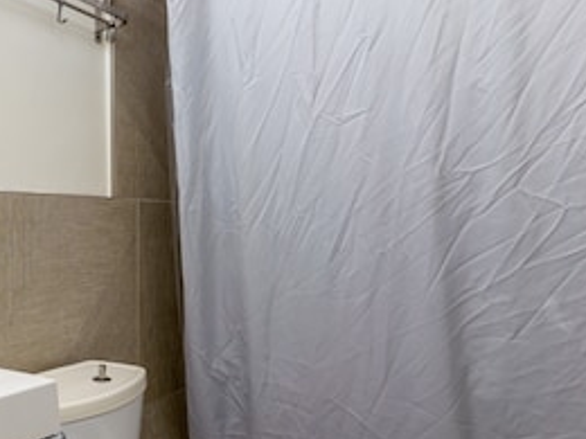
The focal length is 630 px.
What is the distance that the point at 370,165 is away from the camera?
1.46m

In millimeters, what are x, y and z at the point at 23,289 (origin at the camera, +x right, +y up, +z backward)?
(-574, -149, -1244)

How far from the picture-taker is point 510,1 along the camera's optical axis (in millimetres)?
1386

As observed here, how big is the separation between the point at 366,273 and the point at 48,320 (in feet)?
2.34

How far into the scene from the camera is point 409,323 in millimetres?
1436

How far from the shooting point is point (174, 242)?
1847 millimetres

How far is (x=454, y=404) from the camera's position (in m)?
1.42

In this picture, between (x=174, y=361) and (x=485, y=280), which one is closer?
(x=485, y=280)

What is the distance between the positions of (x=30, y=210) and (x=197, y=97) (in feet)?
1.76

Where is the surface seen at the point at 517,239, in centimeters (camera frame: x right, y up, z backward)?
(41, -4, -138)

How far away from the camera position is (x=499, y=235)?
4.55 ft

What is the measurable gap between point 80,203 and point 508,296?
0.94 metres

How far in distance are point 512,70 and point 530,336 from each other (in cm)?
52

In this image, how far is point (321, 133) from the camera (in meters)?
1.50

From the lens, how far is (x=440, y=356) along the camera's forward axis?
1420 mm

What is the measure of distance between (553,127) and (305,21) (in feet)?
1.83

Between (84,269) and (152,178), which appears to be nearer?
(84,269)

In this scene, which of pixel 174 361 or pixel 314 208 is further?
pixel 174 361

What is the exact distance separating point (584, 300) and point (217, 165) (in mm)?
811

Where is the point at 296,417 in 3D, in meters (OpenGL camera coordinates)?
(0.00, -0.47, -1.53)

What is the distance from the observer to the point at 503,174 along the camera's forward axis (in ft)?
4.55
